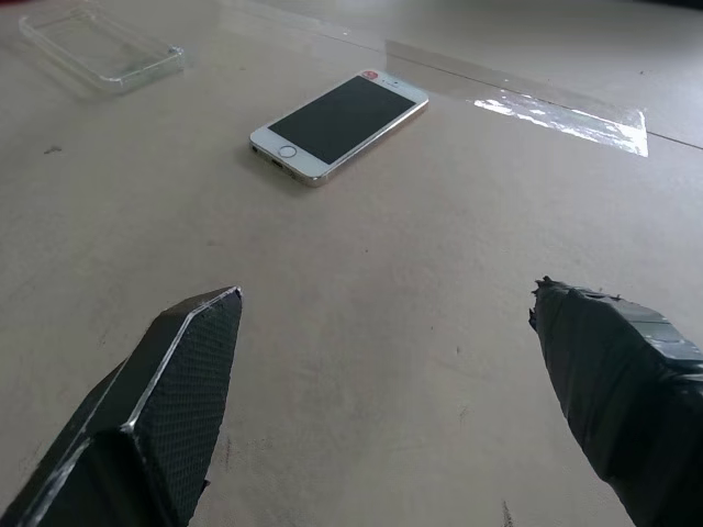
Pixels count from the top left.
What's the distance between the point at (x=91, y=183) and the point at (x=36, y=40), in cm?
Around 19 centimeters
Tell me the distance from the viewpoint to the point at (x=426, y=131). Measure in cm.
Around 27 centimeters
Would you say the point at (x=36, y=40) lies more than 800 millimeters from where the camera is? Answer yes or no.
No
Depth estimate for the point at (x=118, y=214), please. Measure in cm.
Around 22 centimeters
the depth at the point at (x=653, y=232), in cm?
Around 22 centimeters
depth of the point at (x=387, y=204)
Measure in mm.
Around 229 millimeters
